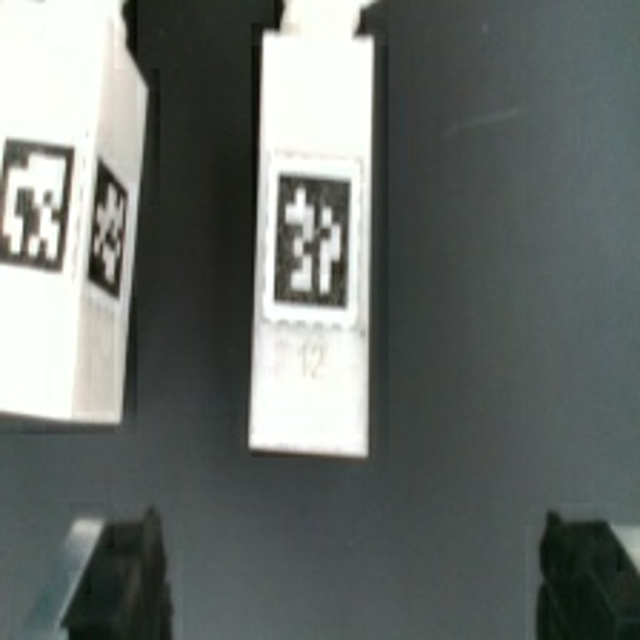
Between the spot at pixel (278,330) and the spot at pixel (198,235), the lens is nearest to the spot at pixel (278,330).
Between the spot at pixel (87,187) and the spot at pixel (607,252), the one lying at greater depth is the spot at pixel (607,252).
The spot at pixel (110,187) and the spot at pixel (198,235) sit about 0.028 m from each other.
From the spot at pixel (164,372) to the spot at pixel (278,330) it is 0.050 m.
The range from the camera to the spot at pixel (575,321) is 0.147 m.
In camera coordinates, the spot at pixel (110,187) has a depth of 0.133 m.
The spot at pixel (164,372) appears at a camera distance of 0.146 m.
